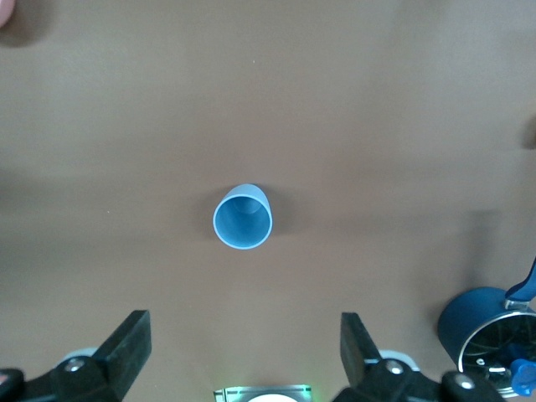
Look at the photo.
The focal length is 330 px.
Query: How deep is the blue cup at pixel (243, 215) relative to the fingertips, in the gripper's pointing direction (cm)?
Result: 36.6 cm
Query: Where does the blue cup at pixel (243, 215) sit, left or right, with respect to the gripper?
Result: left
